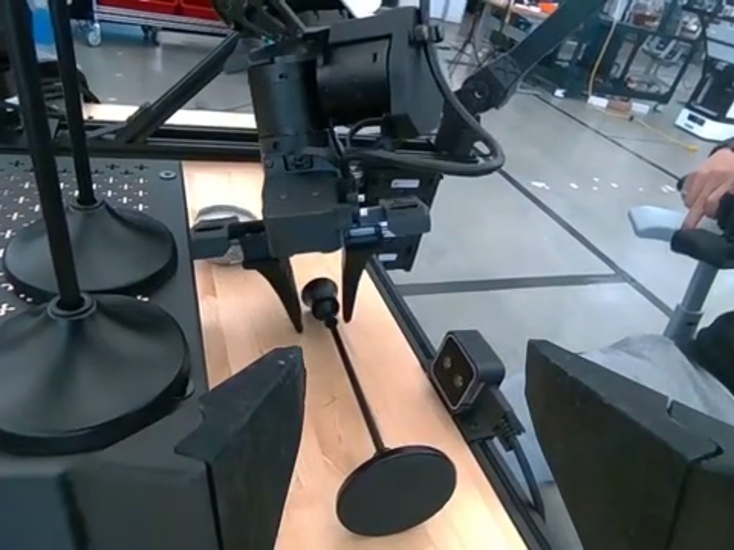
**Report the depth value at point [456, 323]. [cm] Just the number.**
193

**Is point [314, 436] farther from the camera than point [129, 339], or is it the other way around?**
point [314, 436]

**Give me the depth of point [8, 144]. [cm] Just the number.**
53

